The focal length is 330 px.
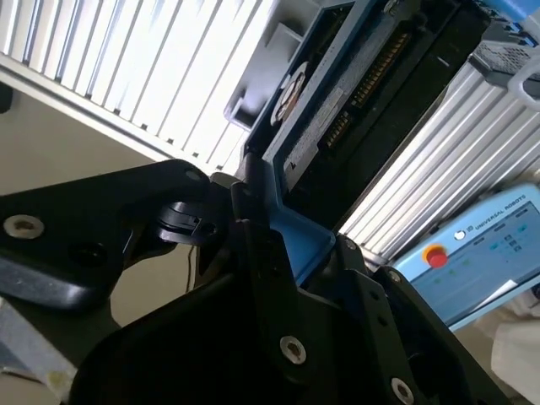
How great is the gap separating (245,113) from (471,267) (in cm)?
45.5

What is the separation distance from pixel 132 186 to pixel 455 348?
100 millimetres

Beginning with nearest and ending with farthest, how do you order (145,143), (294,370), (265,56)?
(294,370), (265,56), (145,143)

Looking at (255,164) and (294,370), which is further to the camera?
(255,164)

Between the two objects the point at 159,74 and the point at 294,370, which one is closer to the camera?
the point at 294,370

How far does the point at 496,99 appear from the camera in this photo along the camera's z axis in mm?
452

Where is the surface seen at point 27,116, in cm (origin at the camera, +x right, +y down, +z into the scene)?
(-88.5, -31.1, 120.6)

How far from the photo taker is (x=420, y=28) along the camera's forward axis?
0.11 m

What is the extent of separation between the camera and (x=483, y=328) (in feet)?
3.17

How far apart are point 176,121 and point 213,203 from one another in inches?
15.19

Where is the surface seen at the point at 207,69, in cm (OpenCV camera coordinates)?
(-7.9, -16.9, 42.6)

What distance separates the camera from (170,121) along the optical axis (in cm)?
45.9

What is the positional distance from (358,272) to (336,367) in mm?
35

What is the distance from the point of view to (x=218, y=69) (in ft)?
1.40

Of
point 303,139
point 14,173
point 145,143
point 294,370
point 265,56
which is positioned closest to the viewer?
point 294,370

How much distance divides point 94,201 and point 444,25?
119 mm

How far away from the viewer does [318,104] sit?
139 millimetres

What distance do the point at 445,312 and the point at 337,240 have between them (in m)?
0.60

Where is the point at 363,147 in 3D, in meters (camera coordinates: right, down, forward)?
(0.035, -0.020, 0.123)

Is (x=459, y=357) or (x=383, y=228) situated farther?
(x=383, y=228)

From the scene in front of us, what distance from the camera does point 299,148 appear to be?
0.14 meters

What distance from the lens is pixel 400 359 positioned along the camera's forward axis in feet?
0.25

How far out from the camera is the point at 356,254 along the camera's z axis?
0.12m
